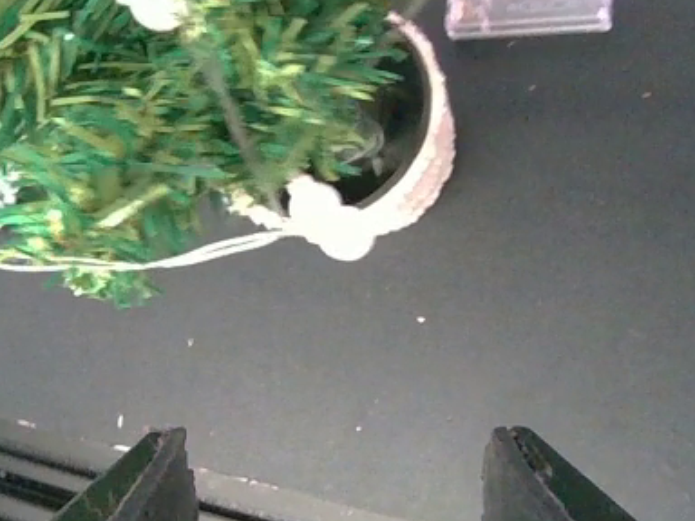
Operator: Distance, the spot at column 26, row 107 to the spot at column 230, row 341 (inches)? A rough figure will do. Digits only.
Robot: 9
Operator: From the camera, how far is the spot at column 230, row 341 (inches)? A rough figure will do. Digits only.
Robot: 15
Operator: Which is closer: the spot at column 26, row 107, the spot at column 118, row 355?
Robot: spot at column 26, row 107
Operator: Say whether the spot at column 373, row 189 is located less than 20 inches from the camera that shot this.
Robot: yes
Operator: Please estimate how far the spot at column 171, row 149 lies from the spot at column 167, row 295. Use inches. A rough figure will do. Digits only.
Robot: 10
Operator: I need to know if the spot at column 37, row 104 is closer than 12 inches to the camera.
Robot: yes
